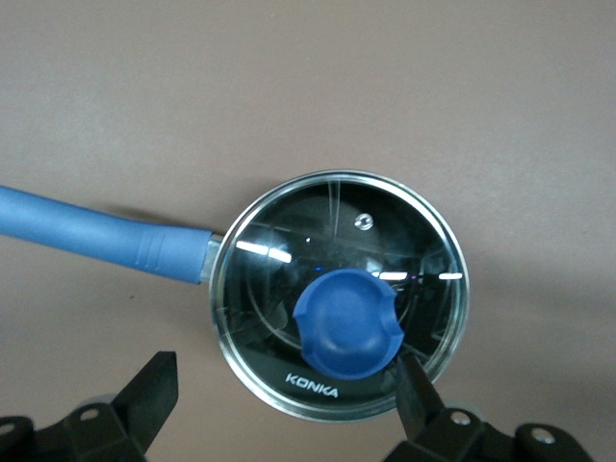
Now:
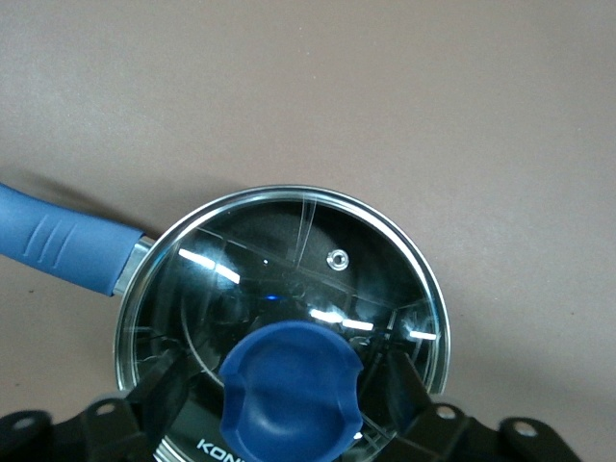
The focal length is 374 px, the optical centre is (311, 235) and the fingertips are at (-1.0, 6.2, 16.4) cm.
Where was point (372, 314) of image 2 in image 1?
[403, 264]
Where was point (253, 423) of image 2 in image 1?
[325, 348]
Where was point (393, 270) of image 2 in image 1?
[413, 226]
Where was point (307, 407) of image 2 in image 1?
[361, 329]
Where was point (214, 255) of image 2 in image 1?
[265, 242]
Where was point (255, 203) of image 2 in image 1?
[290, 193]
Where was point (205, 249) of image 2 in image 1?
[258, 238]
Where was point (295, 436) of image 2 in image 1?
[356, 352]
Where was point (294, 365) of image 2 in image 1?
[346, 300]
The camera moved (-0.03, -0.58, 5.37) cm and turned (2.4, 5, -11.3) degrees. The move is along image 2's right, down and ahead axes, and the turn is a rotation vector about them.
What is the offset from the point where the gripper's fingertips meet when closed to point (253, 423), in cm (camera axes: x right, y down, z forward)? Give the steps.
Match in image 1: (325, 348)
Lens distortion: small
With the camera's turn undone = (325, 348) rotated by (-2.4, -5, 11.3) degrees = (268, 363)
Shift in y = 363 - 423 = -60 px
Pixels from centre = 363 - 235 = 128 px
Depth = (focal length * move down - pixels from centre * move ahead) / shift = (374 * (-0.58) - 128 * 5.37) / (-60) = (-216.92 - 687.36) / (-60) = -904.28 / (-60) = 15.1 cm
Right of the camera = (x - centre x) * depth / focal length = (253 - 311) * 15.1 / 374 = -2.3 cm
Down from the camera = (y - centre y) * depth / focal length = (423 - 235) * 15.1 / 374 = 7.6 cm
Offset = (right, down, depth) - fingertips = (-2.3, 7.6, 15.1) - (-1.0, 6.2, 16.4) = (-1.3, 1.4, -1.3) cm
Would closing now pinch that exact spot? maybe
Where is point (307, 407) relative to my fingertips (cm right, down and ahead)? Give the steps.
Match in image 1: (361, 329)
Lens distortion: small
With the camera's turn undone = (361, 329) rotated by (-2.4, -5, 11.3) degrees = (308, 350)
Shift in y = 350 - 407 = -57 px
Pixels from centre = 350 - 235 = 115 px
Depth = (focal length * move down - pixels from centre * move ahead) / shift = (374 * (-0.58) - 115 * 5.37) / (-57) = (-216.92 - 617.55) / (-57) = -834.47 / (-57) = 14.6 cm
Right of the camera = (x - centre x) * depth / focal length = (307 - 311) * 14.6 / 374 = -0.2 cm
Down from the camera = (y - centre y) * depth / focal length = (407 - 235) * 14.6 / 374 = 6.7 cm
Offset = (right, down, depth) - fingertips = (-0.2, 6.7, 14.6) - (-1.0, 6.2, 16.4) = (0.8, 0.5, -1.8) cm
Would closing now pinch that exact spot? yes
